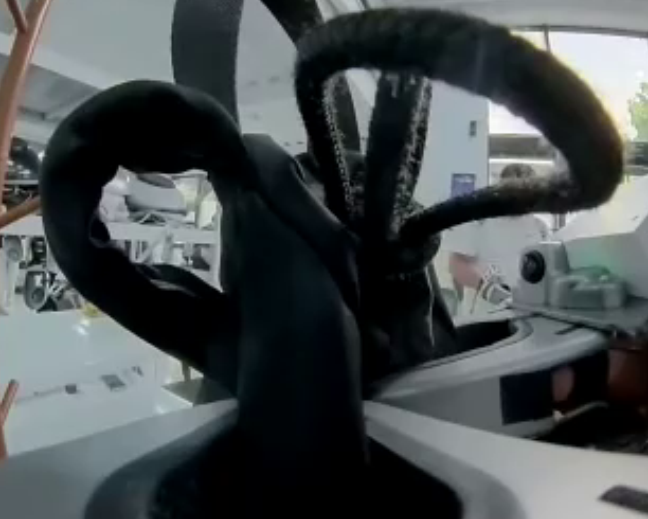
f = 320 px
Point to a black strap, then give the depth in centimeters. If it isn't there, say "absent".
x=276, y=342, 8 cm
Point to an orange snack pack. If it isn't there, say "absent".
absent
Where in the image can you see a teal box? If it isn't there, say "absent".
absent
